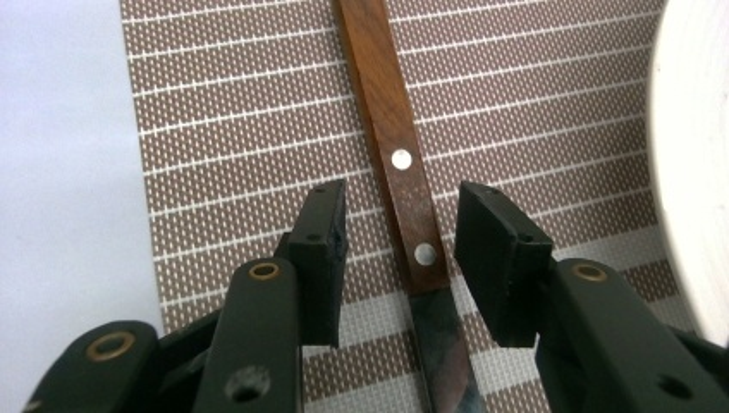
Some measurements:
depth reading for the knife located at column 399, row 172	107 mm
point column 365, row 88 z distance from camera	111 mm
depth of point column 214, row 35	122 mm
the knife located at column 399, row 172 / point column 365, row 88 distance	28 mm
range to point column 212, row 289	104 mm
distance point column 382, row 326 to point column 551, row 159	77 mm
